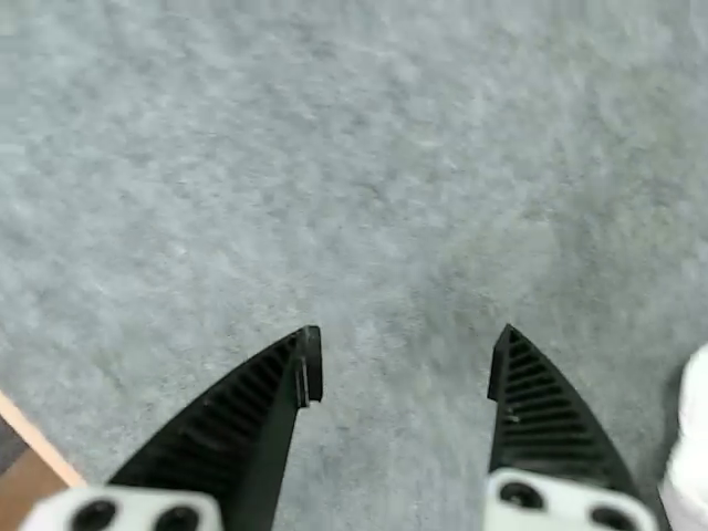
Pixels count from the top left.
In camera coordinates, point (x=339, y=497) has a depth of 20.1 cm.
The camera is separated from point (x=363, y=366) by 18.3 cm.
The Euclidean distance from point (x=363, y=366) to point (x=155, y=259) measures 8.2 cm.
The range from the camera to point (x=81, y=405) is 19.1 cm.
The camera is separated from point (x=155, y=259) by 17.2 cm.
